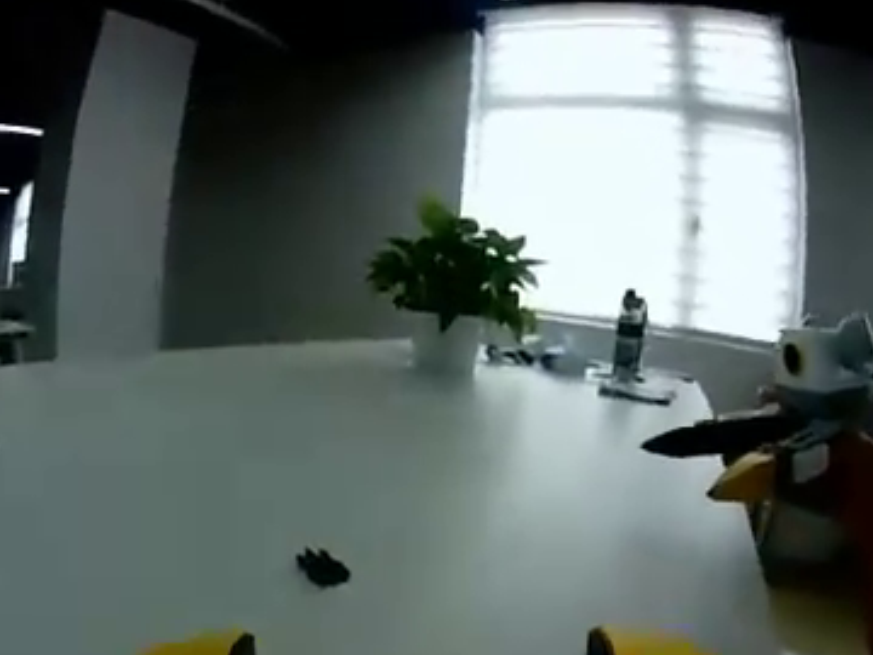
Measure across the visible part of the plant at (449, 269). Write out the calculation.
True size: about 32.0 cm
Edges: (388, 242), (523, 302)
Size in the image = sqrt((523 - 388)^2 + (302 - 242)^2) = 148 px
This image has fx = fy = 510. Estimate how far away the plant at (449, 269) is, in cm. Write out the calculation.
Distance = focal length * true size / size in the image = 510 * 32.0 / 148 = 110.3 cm
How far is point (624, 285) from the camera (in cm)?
209.7
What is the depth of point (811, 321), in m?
1.605
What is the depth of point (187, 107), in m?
3.322
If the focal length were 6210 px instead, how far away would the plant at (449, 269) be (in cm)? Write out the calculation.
Distance = focal length * true size / size in the image = 6210 * 32.0 / 148 = 1342.7 cm
